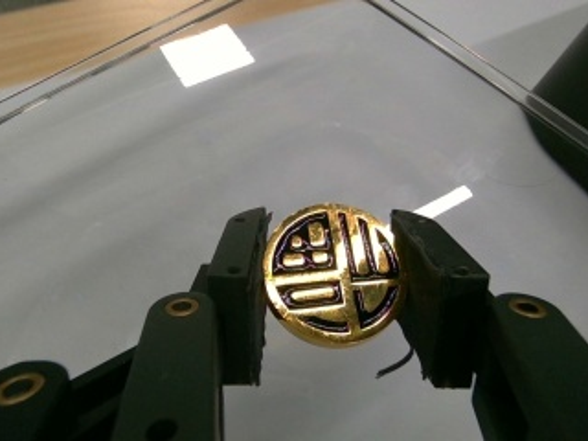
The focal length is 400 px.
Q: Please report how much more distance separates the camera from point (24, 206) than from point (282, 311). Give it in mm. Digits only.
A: 83
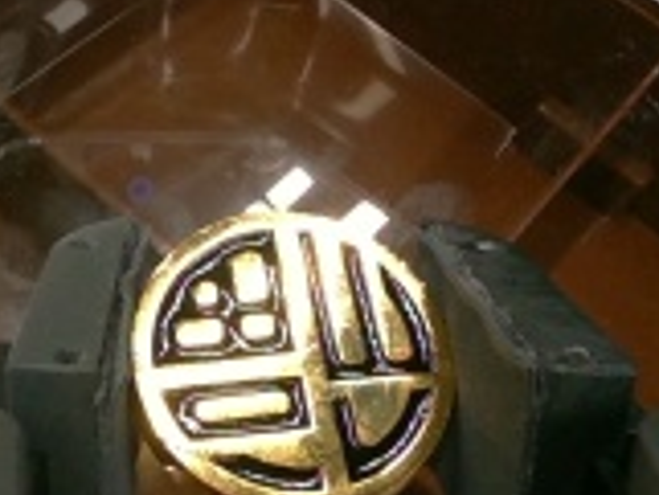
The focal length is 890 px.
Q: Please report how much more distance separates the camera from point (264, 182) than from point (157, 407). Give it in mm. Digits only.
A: 151
